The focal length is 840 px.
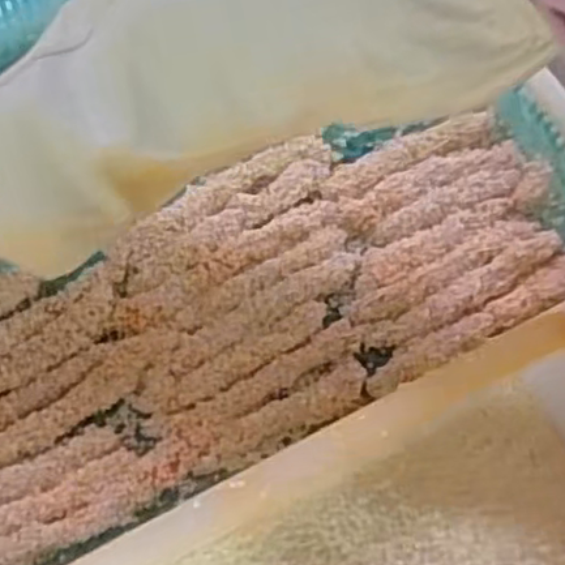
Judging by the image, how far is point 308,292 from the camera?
524 mm

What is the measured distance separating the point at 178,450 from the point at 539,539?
0.20 metres

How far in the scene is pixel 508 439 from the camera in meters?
0.47

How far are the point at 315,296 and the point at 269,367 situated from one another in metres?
0.05

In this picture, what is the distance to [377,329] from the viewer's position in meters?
0.52

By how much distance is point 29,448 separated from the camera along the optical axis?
0.47m

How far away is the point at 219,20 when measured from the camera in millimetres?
337

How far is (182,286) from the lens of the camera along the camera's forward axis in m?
0.52

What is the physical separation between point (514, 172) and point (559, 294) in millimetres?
86

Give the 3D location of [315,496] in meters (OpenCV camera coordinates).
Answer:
(0.015, 0.104, 0.408)

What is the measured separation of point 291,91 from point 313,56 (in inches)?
0.93

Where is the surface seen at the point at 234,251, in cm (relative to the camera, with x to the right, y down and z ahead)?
(-3.2, -1.9, 52.8)

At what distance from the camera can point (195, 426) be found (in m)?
0.49

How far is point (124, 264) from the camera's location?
52.1 cm

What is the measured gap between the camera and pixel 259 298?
520 millimetres

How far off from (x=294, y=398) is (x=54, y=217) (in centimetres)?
17.7

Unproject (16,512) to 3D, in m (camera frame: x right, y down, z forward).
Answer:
(-0.150, 0.130, 0.456)

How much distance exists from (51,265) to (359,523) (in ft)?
0.69
